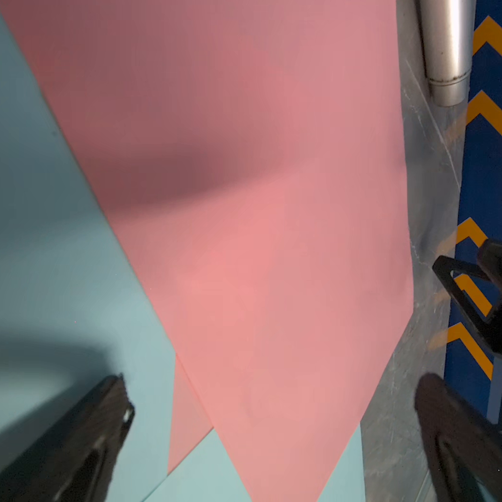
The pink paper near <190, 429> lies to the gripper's left.
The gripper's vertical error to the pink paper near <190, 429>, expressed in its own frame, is 4cm down.
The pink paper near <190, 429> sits 13cm from the camera.
